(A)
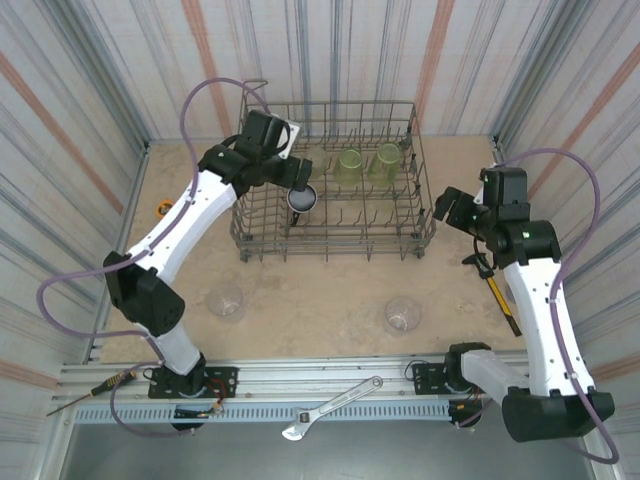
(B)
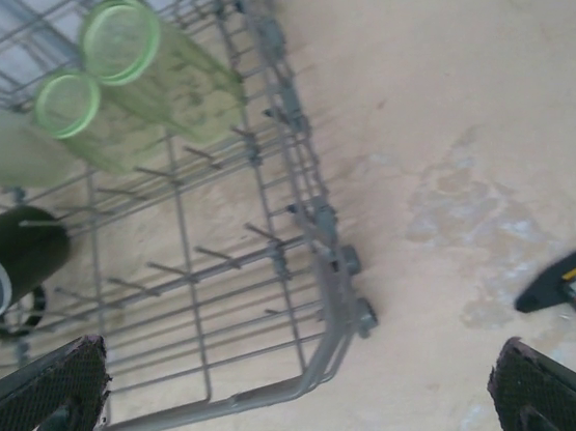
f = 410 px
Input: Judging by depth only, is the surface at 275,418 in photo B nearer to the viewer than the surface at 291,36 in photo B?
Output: yes
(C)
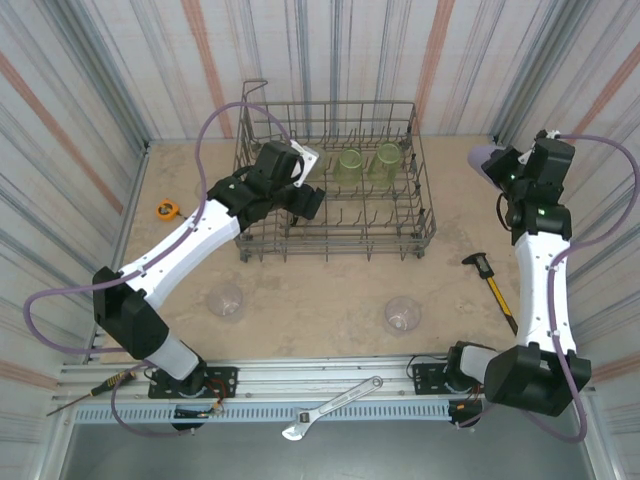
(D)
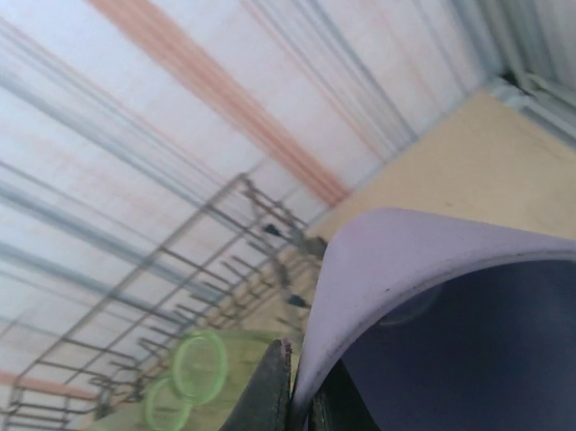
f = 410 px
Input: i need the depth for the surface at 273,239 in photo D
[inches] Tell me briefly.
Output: Its depth is about 24.5 inches.
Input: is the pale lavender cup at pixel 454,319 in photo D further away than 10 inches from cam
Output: no
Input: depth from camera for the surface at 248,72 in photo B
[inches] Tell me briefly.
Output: About 17.9 inches from the camera.
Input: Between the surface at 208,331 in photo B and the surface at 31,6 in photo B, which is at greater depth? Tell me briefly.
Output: The surface at 31,6 in photo B is deeper.
